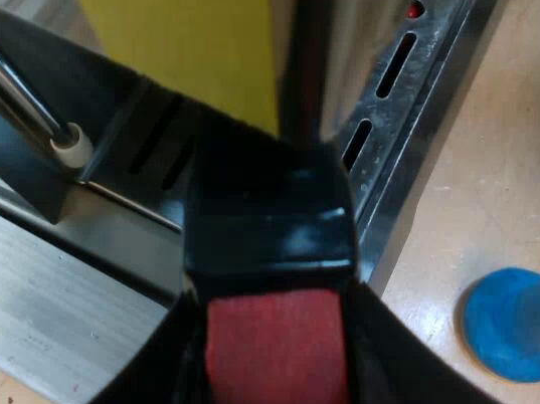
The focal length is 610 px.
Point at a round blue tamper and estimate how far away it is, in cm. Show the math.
Pixel: (512, 315)
Opposite edges: (513, 268), (513, 380)
Apparent size = 380 - 268 = 112 px
Real size: about 4.9 cm
Distance from the camera = focal length * real size / apparent size = 610 * 4.9 / 112 = 26.7 cm
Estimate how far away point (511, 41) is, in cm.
34.1
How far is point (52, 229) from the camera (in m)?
0.255
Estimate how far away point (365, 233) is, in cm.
24.6
